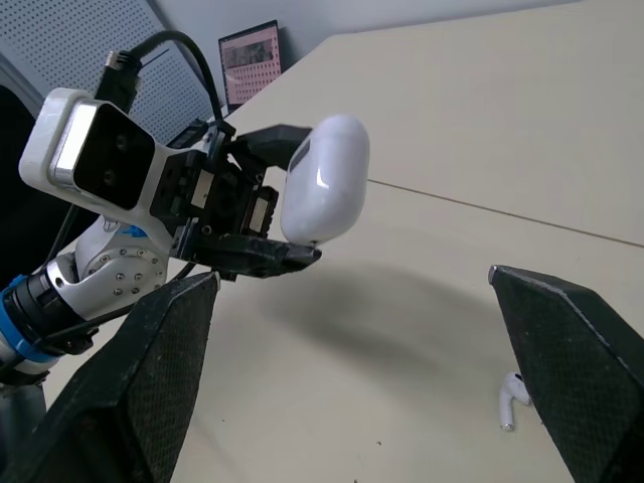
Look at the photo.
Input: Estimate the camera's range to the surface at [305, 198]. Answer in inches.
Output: Its depth is about 5.6 inches.
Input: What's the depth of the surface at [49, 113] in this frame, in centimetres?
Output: Close to 16.9 centimetres.
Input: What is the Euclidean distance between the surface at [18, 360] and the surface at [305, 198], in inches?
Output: Looks like 9.6 inches.
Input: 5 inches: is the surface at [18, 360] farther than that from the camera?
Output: yes
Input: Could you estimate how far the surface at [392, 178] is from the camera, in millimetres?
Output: Depth: 409 millimetres.
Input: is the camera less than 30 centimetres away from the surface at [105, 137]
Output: yes
